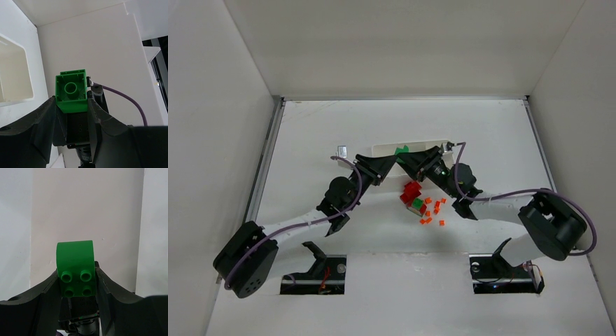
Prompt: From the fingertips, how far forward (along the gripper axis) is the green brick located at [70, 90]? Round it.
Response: 2cm

